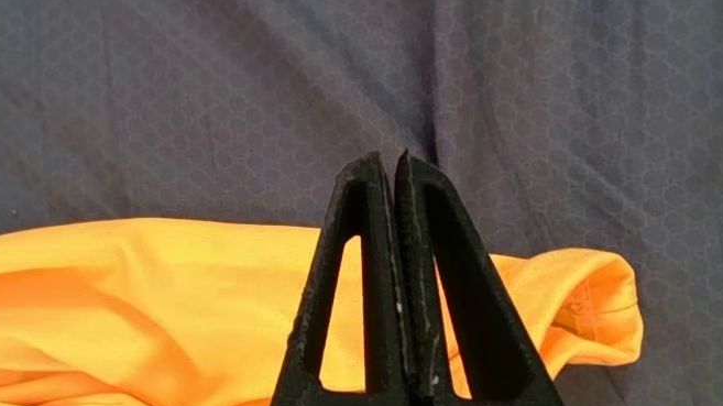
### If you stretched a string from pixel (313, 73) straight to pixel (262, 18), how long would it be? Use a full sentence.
The 3D distance between pixel (313, 73) and pixel (262, 18) comes to 3.2 cm.

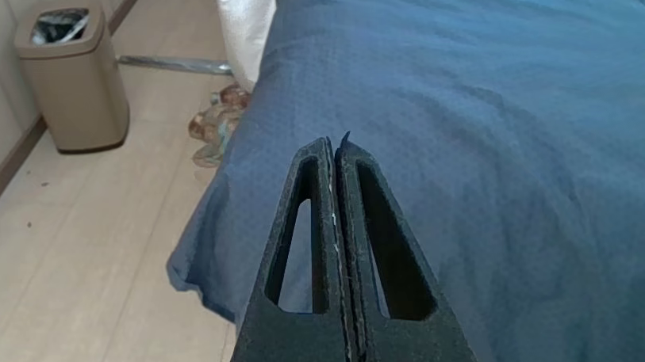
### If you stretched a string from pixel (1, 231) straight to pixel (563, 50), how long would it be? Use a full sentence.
The 3D distance between pixel (1, 231) and pixel (563, 50) comes to 101.8 cm.

